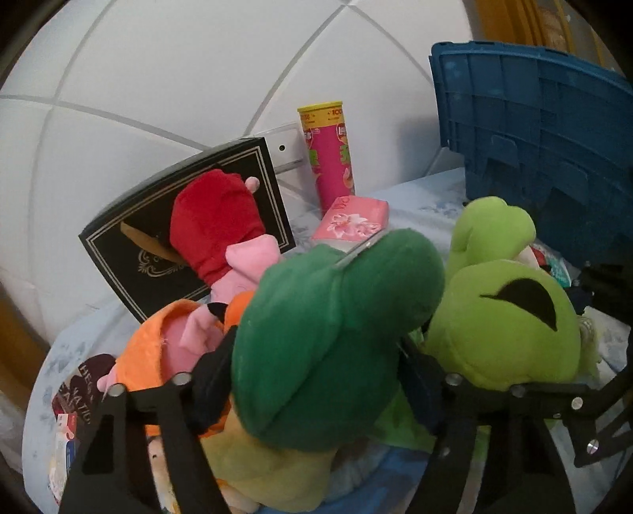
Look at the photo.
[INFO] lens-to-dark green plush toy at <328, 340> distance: 74 mm
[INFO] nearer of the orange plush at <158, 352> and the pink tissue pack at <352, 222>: the orange plush
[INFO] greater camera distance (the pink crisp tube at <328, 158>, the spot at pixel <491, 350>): the pink crisp tube at <328, 158>
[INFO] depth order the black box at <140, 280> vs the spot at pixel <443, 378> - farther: the black box at <140, 280>
